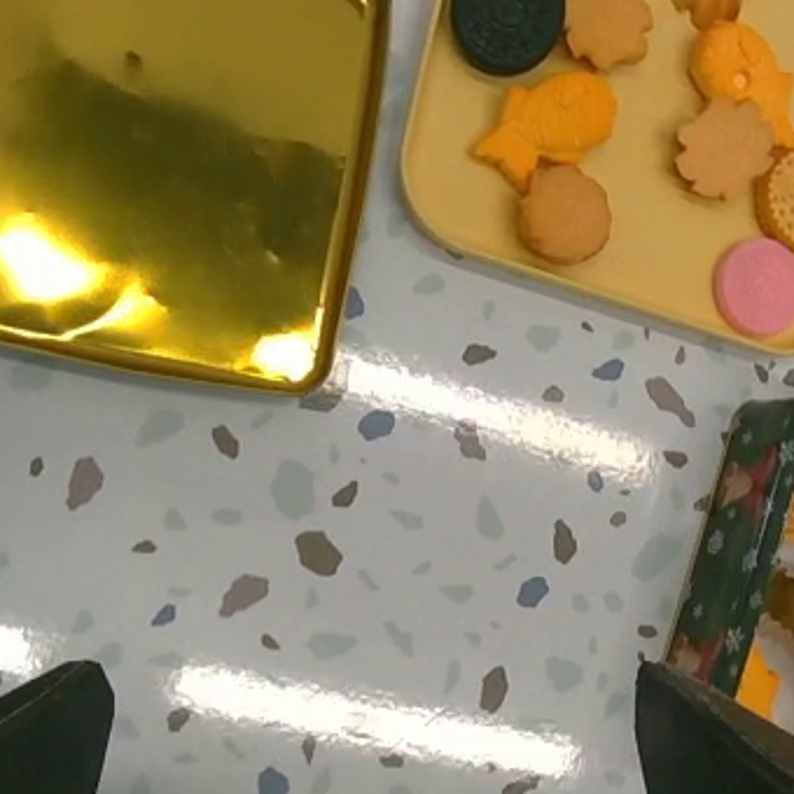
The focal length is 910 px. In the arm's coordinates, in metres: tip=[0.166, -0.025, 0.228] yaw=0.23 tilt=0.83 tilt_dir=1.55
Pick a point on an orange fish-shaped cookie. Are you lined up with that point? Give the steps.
Orange fish-shaped cookie: at (552, 122)
Going straight down, the gripper lands at: (242, 564)
Error right in the image ≈ 0.122 m
Error up in the image ≈ 0.181 m
Image right, in the arm's axes = (cos(yaw), sin(yaw)) = (cos(0.23), sin(0.23)) = (0.974, 0.228)
Image up, in the arm's axes = (-sin(yaw), cos(yaw)) = (-0.228, 0.974)
Move = error right × image right + error up × image up = 0.122 × (0.974, 0.228) + 0.181 × (-0.228, 0.974) = (0.078, 0.204) m
Target = tip + move = (0.166, -0.025) + (0.078, 0.204) = (0.244, 0.179) m
Distance to move = √(0.078² + 0.204²) = 0.218 m
Lined up (within 0.02 m)? 0.218 ≥ 0.02, so no
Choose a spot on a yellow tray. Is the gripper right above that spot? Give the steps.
Yellow tray: at (110, 164)
Going straight down, the gripper lands at: (242, 564)
Error right in the image ≈ -0.050 m
Error up in the image ≈ 0.151 m
Image right, in the arm's axes = (cos(yaw), sin(yaw)) = (cos(0.23), sin(0.23)) = (0.974, 0.228)
Image up, in the arm's axes = (-sin(yaw), cos(yaw)) = (-0.228, 0.974)
Move = error right × image right + error up × image up = -0.050 × (0.974, 0.228) + 0.151 × (-0.228, 0.974) = (-0.083, 0.136) m
Target = tip + move = (0.166, -0.025) + (-0.083, 0.136) = (0.083, 0.111) m
Distance to move = √((-0.083)² + 0.136²) = 0.159 m
Lined up (within 0.02 m)? 0.159 ≥ 0.02, so no
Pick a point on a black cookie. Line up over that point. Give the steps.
Black cookie: at (505, 1)
Going straight down, the gripper lands at: (242, 564)
Error right in the image ≈ 0.100 m
Error up in the image ≈ 0.224 m
Image right, in the arm's axes = (cos(yaw), sin(yaw)) = (cos(0.23), sin(0.23)) = (0.974, 0.228)
Image up, in the arm's axes = (-sin(yaw), cos(yaw)) = (-0.228, 0.974)
Move = error right × image right + error up × image up = 0.100 × (0.974, 0.228) + 0.224 × (-0.228, 0.974) = (0.046, 0.241) m
Target = tip + move = (0.166, -0.025) + (0.046, 0.241) = (0.212, 0.216) m
Distance to move = √(0.046² + 0.241²) = 0.245 m
Already lined up (within 0.02 m)? 0.245 ≥ 0.02, so no
